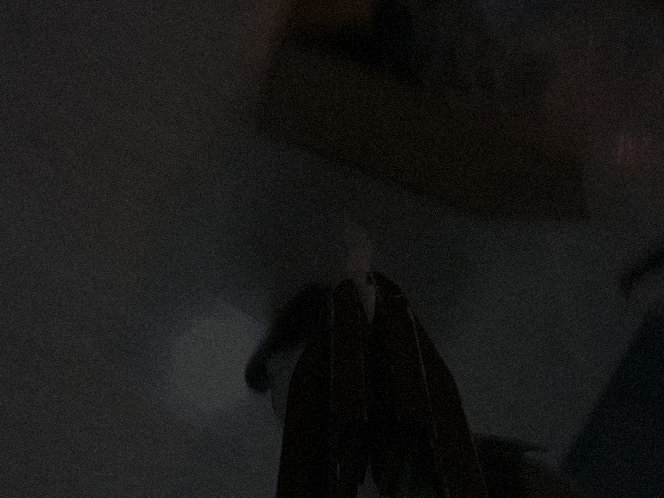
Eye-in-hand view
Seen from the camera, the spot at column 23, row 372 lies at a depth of 55.1 centimeters.
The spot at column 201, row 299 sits 60.2 centimeters from the camera.
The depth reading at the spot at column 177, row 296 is 59.4 centimeters.
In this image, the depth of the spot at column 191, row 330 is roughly 60.3 centimeters.
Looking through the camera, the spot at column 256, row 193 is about 60.5 centimeters away.
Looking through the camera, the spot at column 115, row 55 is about 54.4 centimeters away.
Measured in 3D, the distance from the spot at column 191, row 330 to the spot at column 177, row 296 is 5.3 centimeters.
